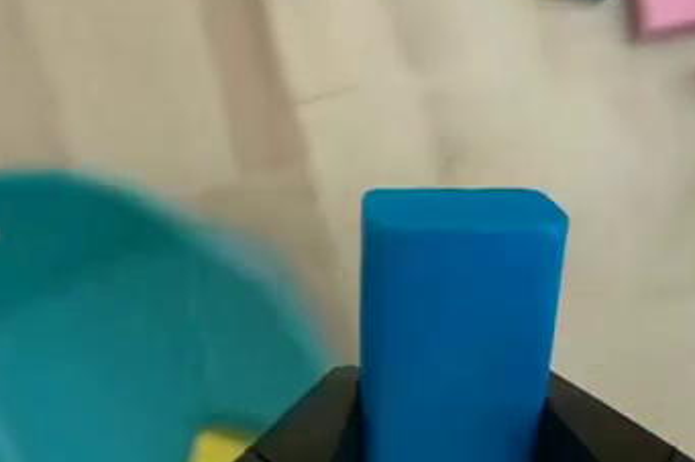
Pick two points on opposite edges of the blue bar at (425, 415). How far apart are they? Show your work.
Actual size ≈ 2.3 cm
Edges: (363, 415), (539, 415)
Size in the image = 539 - 363 = 176 px
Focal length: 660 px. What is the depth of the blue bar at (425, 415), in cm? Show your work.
Depth = focal length × actual size / size in the image = 660 × 2.3 / 176 = 8.6 cm
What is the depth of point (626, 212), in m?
0.25
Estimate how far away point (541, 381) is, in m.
0.09
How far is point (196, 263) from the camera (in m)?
0.26
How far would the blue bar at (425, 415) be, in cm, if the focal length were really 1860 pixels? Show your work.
Depth = focal length × actual size / size in the image = 1860 × 2.3 / 176 = 24.3 cm
